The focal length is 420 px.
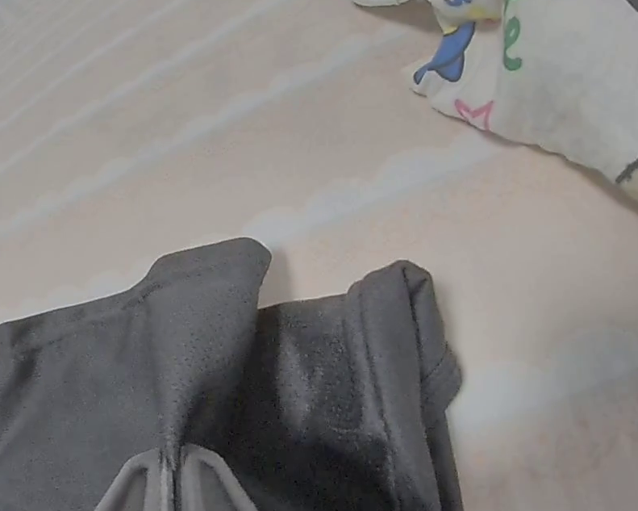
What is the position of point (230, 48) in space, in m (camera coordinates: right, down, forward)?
(-0.045, -0.119, 0.223)

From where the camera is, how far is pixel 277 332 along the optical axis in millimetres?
130

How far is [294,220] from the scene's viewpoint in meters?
0.16

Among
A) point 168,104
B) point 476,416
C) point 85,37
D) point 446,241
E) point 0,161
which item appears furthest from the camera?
point 85,37

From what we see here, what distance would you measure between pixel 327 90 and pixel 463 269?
9.9 cm

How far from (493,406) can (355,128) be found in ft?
0.36

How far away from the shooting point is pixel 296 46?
20.4 cm

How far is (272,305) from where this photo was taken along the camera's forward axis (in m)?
0.14

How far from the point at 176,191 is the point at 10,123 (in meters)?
0.27

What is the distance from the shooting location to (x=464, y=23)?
0.14 metres

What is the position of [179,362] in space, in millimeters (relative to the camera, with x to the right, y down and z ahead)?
(-39, 31, 114)

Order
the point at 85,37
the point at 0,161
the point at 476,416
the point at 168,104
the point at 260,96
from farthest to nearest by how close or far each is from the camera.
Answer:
the point at 85,37 → the point at 0,161 → the point at 168,104 → the point at 260,96 → the point at 476,416

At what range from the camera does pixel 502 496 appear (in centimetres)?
10.3

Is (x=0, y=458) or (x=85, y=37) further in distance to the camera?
(x=85, y=37)

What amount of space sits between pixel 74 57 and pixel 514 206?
1.210 feet

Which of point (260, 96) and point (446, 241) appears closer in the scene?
point (446, 241)

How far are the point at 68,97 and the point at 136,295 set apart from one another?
0.767ft

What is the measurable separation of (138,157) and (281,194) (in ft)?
0.32

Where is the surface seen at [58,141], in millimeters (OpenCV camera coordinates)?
(-183, -84, 254)

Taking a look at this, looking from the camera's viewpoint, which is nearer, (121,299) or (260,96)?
(121,299)

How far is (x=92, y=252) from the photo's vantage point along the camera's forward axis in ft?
0.62

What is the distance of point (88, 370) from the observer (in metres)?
0.14

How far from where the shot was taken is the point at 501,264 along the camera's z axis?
13.0cm
